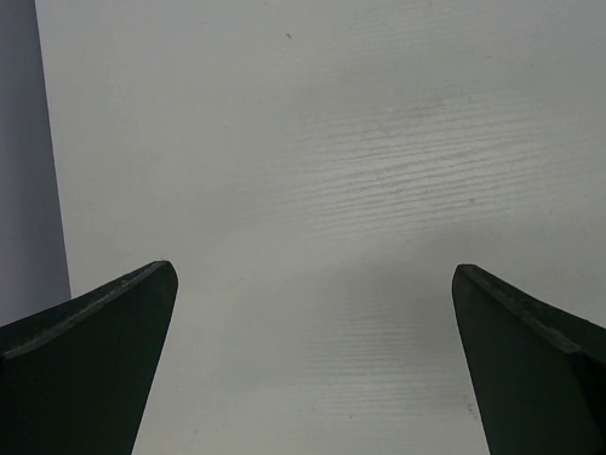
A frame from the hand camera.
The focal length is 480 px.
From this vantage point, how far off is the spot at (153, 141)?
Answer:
33.9 cm
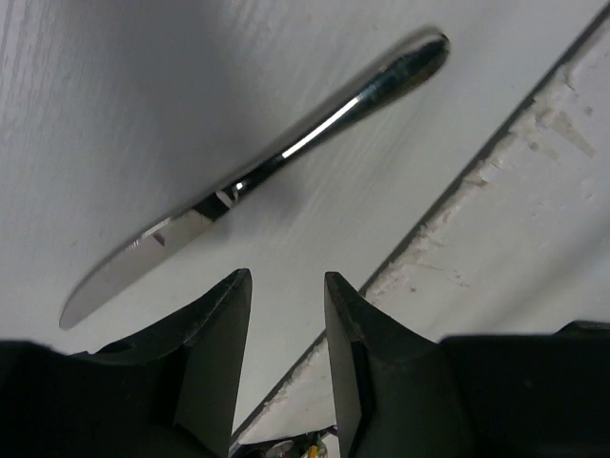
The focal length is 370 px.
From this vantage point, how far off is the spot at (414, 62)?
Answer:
13.1 cm
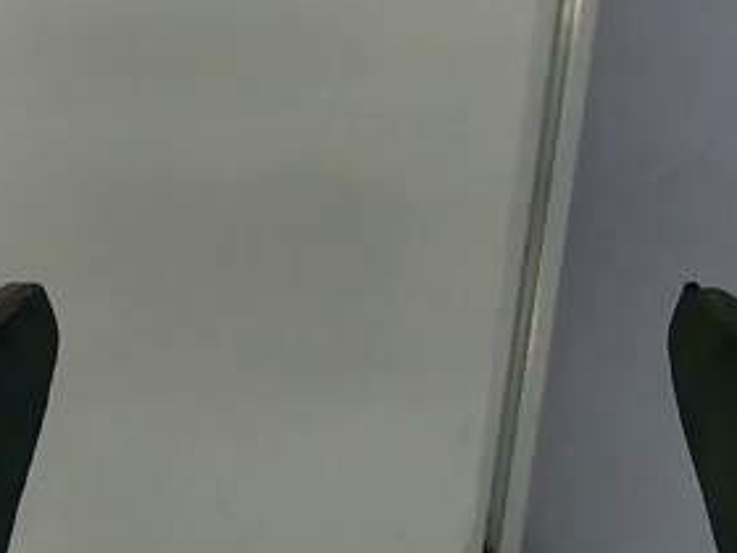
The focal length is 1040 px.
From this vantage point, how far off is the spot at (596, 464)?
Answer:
43.8 cm
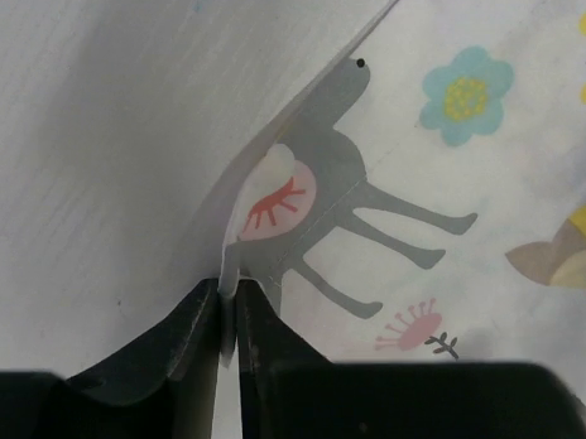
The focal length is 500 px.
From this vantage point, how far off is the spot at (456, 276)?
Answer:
14.8 cm
